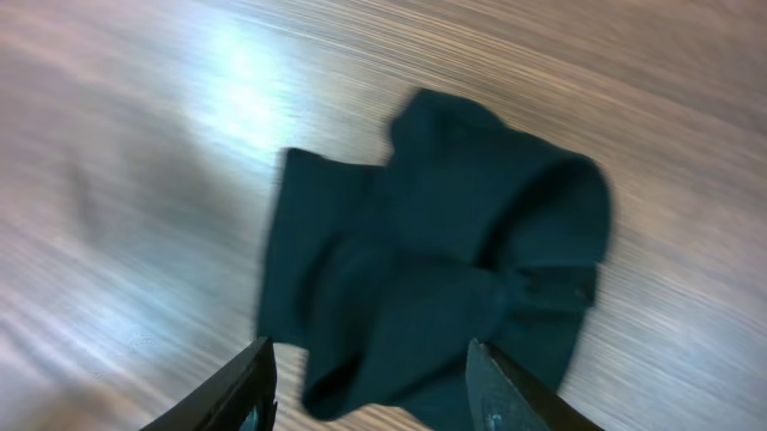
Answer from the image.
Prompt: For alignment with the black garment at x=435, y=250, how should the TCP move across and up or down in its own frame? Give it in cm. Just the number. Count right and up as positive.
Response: (3.9, -6.9)

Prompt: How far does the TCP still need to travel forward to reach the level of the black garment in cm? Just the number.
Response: 17.2

